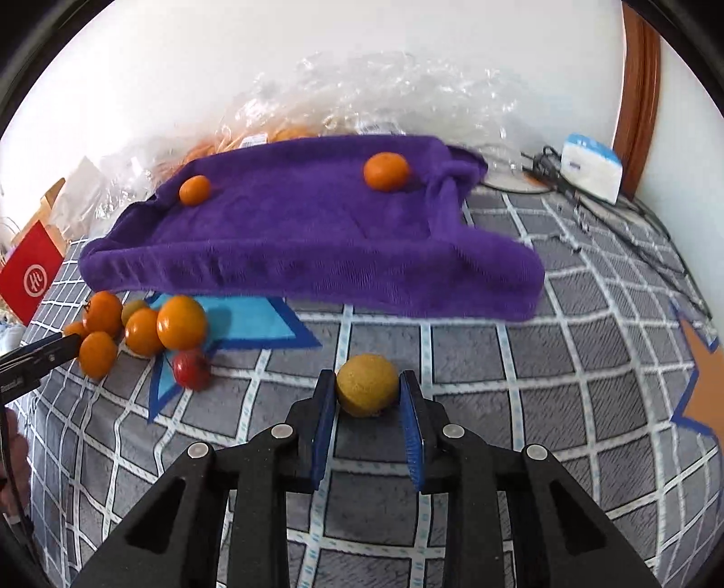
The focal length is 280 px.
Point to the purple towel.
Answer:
[316,235]

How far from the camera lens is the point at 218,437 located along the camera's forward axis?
0.111 m

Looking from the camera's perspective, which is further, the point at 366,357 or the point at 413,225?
the point at 413,225

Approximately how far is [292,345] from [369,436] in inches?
2.51

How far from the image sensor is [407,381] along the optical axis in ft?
0.352

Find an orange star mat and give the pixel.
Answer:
[706, 376]

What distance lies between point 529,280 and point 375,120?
0.911 feet

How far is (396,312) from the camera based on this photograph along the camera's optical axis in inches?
6.01

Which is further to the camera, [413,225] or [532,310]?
[413,225]

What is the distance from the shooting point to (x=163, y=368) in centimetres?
13.7

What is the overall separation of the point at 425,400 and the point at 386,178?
0.190 meters

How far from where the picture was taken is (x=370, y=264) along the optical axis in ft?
0.457

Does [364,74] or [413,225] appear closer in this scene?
[413,225]

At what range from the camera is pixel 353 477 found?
0.100 m

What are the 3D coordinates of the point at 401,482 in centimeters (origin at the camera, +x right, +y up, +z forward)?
(1.4, -7.2, 9.7)

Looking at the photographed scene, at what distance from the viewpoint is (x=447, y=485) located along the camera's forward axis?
0.212ft

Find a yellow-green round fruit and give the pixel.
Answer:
[367,384]

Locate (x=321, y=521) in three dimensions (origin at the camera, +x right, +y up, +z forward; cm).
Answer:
(-1.9, -8.7, 8.8)

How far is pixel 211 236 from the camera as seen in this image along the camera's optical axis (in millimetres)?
215

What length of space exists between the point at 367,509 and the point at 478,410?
65 millimetres
